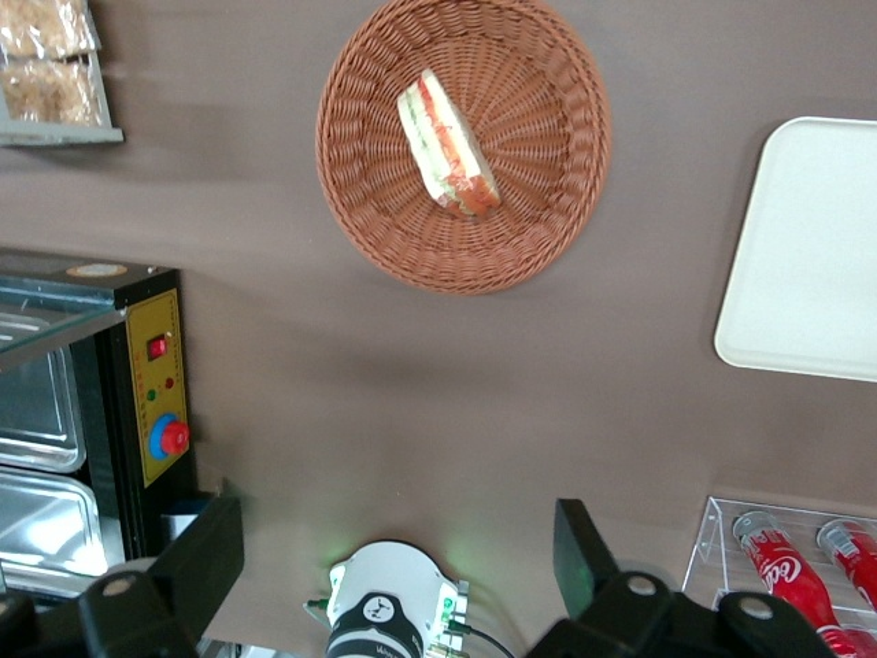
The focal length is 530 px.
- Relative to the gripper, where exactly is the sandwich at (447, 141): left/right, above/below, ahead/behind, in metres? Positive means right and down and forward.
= 0.019, -0.172, 0.349
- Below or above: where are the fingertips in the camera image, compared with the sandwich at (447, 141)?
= below
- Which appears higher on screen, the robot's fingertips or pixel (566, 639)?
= the robot's fingertips
